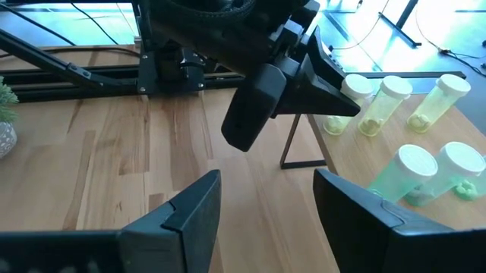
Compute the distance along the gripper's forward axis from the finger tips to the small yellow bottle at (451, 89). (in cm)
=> Roughly 14.2 cm.
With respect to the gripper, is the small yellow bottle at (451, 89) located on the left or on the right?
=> Right.
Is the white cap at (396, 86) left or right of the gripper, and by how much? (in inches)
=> 5.0 in right.
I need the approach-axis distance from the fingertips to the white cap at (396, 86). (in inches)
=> Roughly 5.4 in.
